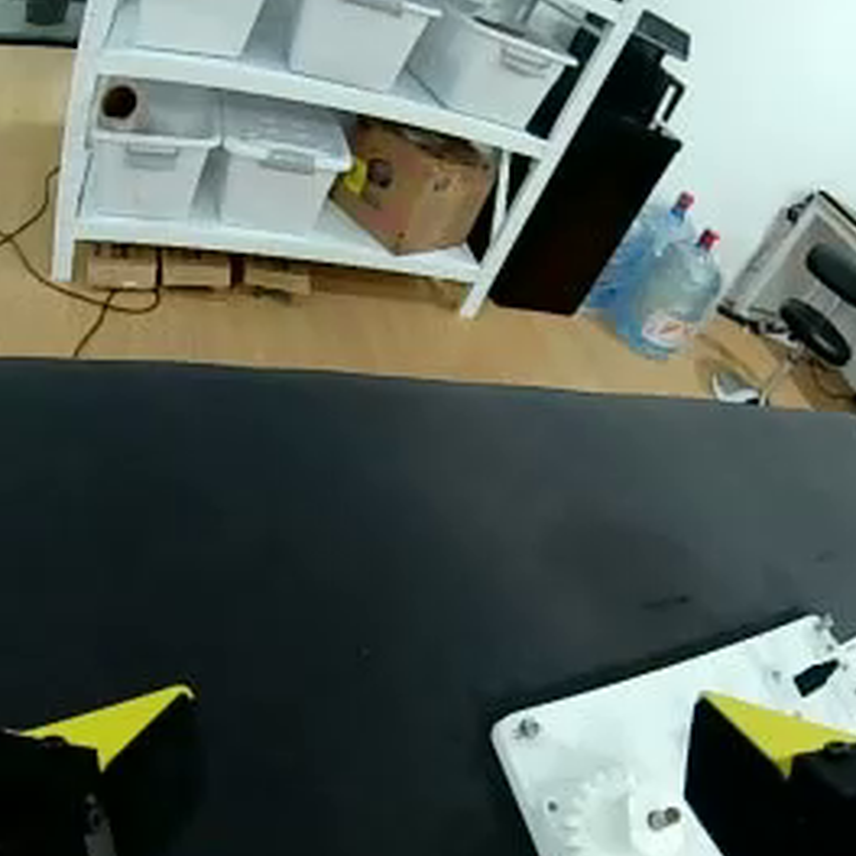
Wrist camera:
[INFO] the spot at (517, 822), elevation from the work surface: 0in.
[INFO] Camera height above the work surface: 10in.
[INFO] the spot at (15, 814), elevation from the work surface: 7in.
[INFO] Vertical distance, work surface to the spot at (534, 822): 0in.
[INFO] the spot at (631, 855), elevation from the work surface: 1in.
